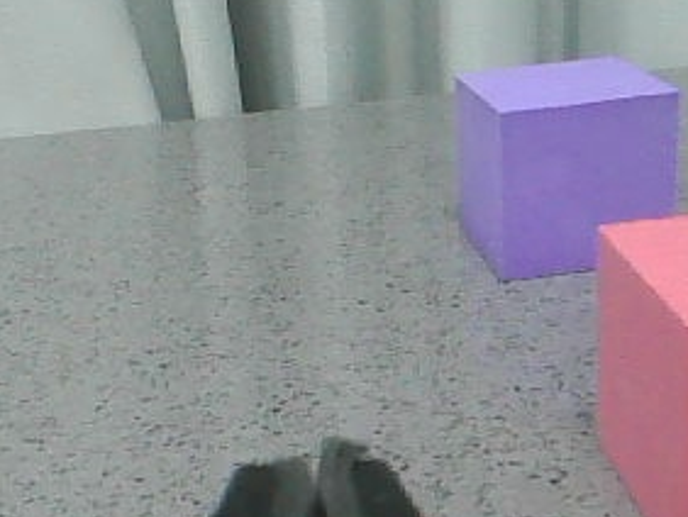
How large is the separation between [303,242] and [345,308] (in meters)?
0.068

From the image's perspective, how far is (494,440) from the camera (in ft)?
1.018

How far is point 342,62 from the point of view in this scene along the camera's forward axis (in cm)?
66.3

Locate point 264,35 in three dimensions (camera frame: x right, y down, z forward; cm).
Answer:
(-4.4, -12.4, 66.3)

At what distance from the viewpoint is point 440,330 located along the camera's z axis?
0.375 meters

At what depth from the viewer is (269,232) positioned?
1.542 ft

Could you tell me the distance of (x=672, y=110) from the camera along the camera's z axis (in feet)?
1.292

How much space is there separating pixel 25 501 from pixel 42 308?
0.127 m

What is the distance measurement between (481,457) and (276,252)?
0.167 meters

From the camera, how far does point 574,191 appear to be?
39.9 centimetres

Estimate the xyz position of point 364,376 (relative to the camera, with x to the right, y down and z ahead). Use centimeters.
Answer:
(0.6, 3.5, 34.9)

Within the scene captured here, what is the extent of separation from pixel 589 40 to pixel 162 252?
33.8cm

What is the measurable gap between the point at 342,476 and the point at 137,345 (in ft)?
0.926

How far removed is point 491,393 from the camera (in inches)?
13.15

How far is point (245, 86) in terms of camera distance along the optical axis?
673 millimetres

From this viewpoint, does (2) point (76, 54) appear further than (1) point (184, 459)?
Yes

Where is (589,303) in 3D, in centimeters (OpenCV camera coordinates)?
(7.8, 1.4, 38.6)

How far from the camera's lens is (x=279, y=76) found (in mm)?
672
